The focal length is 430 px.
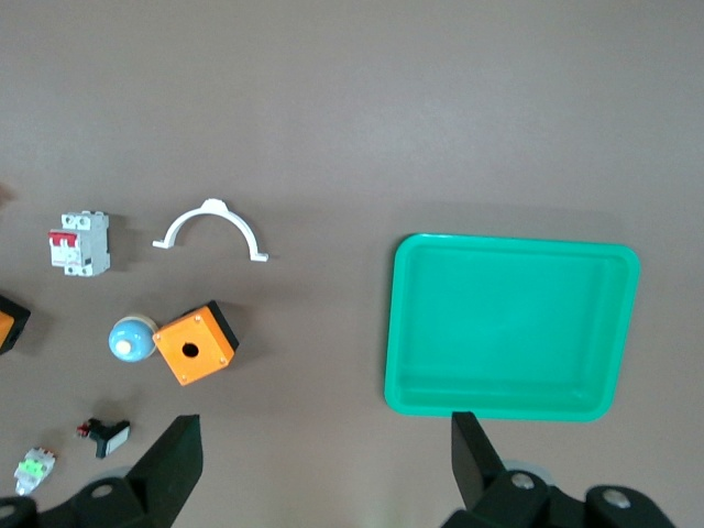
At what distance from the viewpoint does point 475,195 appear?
565mm

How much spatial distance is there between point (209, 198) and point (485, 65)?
1.287ft

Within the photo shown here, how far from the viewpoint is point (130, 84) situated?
529 millimetres

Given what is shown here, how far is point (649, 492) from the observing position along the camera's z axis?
0.673 metres

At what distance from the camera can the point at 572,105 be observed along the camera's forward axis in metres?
0.541

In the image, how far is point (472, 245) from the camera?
56.3cm

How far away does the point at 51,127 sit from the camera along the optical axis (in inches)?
21.26

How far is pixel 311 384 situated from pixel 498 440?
300 millimetres

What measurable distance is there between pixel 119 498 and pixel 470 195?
1.743ft

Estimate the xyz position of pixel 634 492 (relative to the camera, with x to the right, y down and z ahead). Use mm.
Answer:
(64, 52, 96)

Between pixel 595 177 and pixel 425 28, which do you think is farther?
pixel 595 177

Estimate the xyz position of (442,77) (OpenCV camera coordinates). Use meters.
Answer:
(0.110, -0.236, 0.531)

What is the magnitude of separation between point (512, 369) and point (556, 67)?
1.349ft

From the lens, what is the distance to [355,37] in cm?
52.0

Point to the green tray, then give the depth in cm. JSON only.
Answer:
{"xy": [402, 330], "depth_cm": 58.0}

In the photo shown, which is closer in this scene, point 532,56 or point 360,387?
point 532,56

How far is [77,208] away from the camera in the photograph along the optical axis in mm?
564
